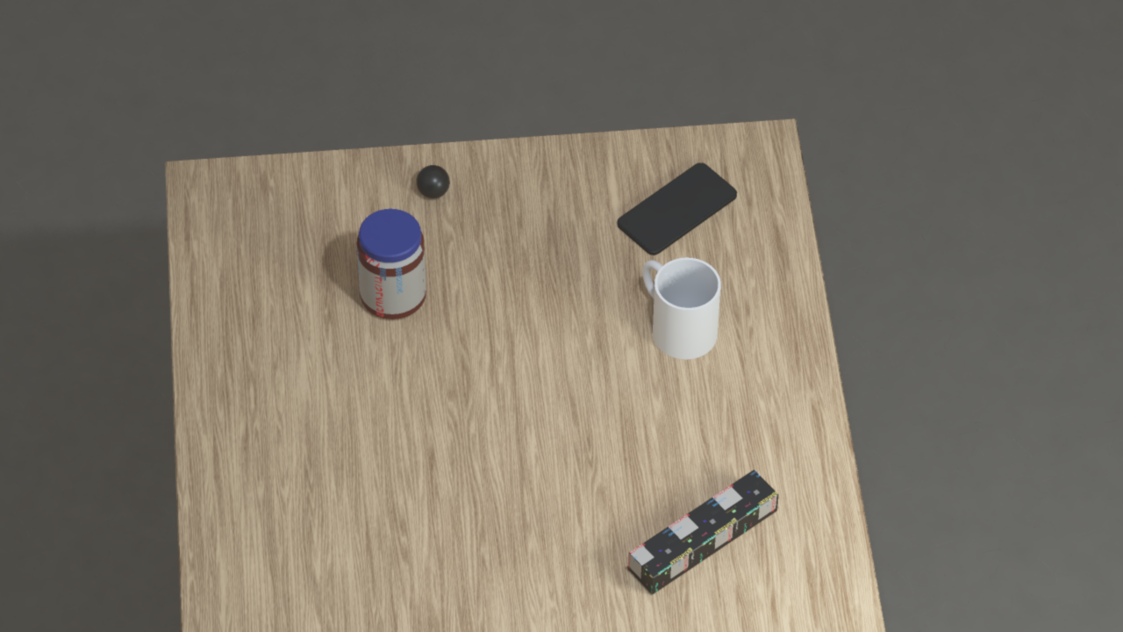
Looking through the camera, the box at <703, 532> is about 4.15 m away.
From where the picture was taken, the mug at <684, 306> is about 4.39 m away.
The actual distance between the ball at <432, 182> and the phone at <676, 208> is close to 0.31 m.
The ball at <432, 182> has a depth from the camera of 4.47 m.
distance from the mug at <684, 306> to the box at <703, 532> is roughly 0.36 m
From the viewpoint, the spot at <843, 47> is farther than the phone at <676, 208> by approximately 1.08 m.
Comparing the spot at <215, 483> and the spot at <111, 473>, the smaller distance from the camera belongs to the spot at <215, 483>.
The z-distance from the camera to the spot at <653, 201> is 4.49 m.
